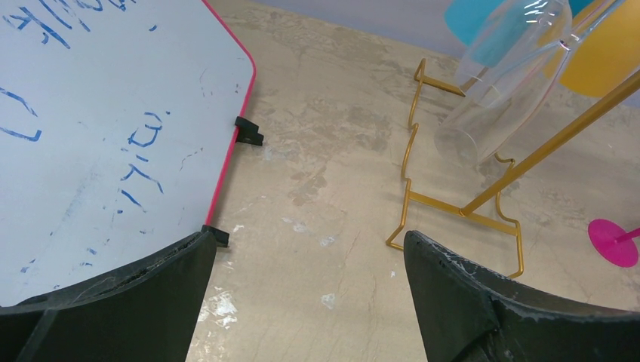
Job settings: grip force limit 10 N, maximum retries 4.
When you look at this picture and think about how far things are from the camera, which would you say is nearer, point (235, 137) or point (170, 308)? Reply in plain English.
Point (170, 308) is nearer the lens.
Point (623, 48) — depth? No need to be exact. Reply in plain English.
Depth: 311mm.
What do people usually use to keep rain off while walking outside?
An umbrella
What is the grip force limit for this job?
10 N
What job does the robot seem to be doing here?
Possibly handling cups on a rack
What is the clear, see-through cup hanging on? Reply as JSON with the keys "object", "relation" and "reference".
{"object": "clear cup", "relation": "on", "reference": "gold wire rack"}
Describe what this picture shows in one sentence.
Two black gripper fingers reach over a beige mottled surface, with a pink-edged whiteboard marked in blue on the left and a gold wire rack holding clear, blue and yellow cups on the right.
